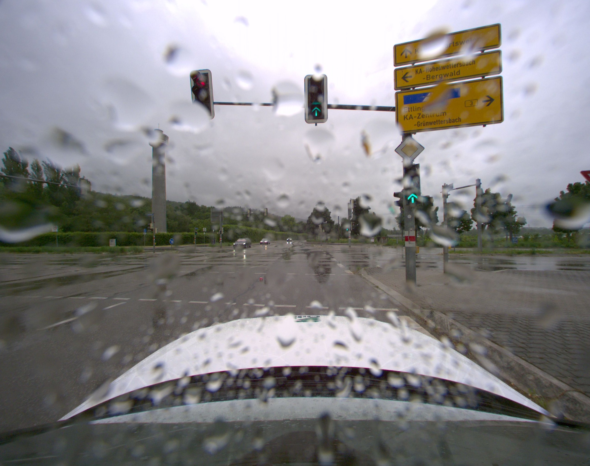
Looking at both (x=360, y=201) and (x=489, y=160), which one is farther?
(x=360, y=201)

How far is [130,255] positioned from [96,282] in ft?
66.8

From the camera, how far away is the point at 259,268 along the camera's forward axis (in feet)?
34.3

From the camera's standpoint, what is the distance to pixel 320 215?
51729 mm

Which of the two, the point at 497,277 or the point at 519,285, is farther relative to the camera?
the point at 497,277

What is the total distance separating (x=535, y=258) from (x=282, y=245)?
95.7ft

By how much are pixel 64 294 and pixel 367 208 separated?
140ft

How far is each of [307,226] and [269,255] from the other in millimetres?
46143

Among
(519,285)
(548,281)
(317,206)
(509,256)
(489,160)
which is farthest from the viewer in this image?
(317,206)

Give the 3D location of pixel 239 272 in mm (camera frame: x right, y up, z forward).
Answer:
(-2509, -1690, 9304)

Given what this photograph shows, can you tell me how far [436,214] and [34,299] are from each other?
42837 mm

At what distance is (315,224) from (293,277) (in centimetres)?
4502

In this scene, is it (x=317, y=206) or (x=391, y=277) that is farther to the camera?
(x=317, y=206)

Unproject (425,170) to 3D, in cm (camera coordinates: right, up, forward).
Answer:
(362, 174, 634)

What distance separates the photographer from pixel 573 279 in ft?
23.7

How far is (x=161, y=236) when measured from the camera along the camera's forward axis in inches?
1754

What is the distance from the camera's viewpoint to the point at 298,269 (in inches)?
401

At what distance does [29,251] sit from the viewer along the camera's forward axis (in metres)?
26.1

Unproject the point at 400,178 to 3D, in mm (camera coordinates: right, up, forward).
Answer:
(3004, 1566, 6526)

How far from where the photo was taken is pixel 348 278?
7706mm

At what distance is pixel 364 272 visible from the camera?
8.67 meters

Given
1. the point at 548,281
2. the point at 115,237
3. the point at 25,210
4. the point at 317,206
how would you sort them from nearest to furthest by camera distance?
the point at 548,281, the point at 115,237, the point at 317,206, the point at 25,210

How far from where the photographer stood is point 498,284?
6565 millimetres
